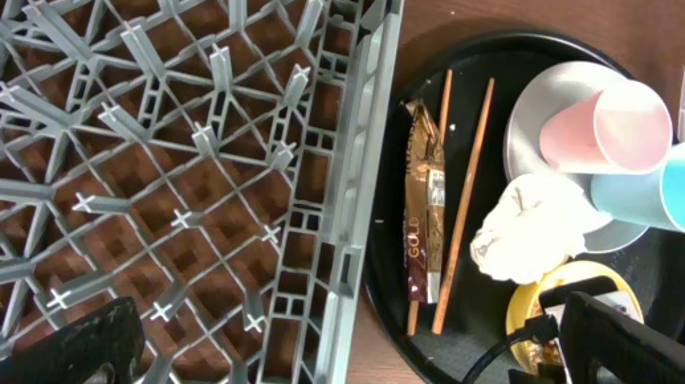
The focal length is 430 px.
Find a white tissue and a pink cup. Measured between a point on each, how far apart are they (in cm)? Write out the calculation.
White tissue: at (529, 237), depth ≈ 35.3 cm
Pink cup: at (606, 137), depth ≈ 34.0 cm
Difference in the image plane ≈ 9.9 cm
Depth difference = 35.3 - 34.0 = 1.3 cm
Straight-line distance = √(difference in the image plane² + depth difference²) = √(9.9² + 1.3²) = 10.0 cm
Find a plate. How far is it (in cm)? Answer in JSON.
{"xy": [558, 88], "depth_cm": 41.6}
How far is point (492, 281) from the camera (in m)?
0.392
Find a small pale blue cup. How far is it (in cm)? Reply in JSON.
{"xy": [673, 199], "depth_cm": 36.6}
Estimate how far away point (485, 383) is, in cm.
37.8
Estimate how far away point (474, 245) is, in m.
0.363
